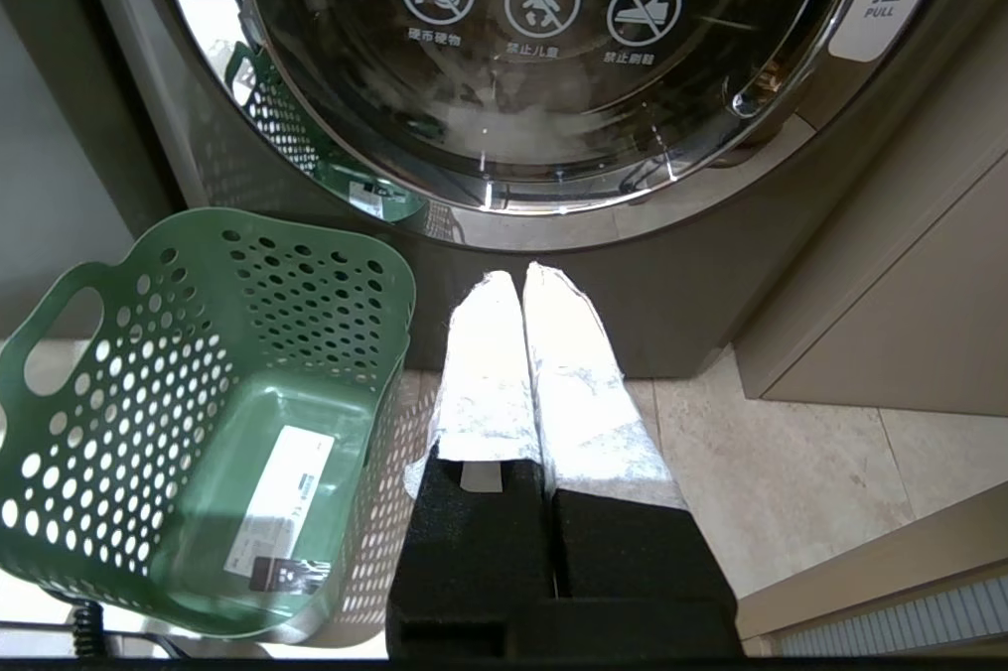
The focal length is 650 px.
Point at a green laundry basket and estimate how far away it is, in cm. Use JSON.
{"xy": [175, 500], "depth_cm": 73.3}
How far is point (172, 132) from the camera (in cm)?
58.2
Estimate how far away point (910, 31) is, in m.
0.452
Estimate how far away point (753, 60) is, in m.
0.483
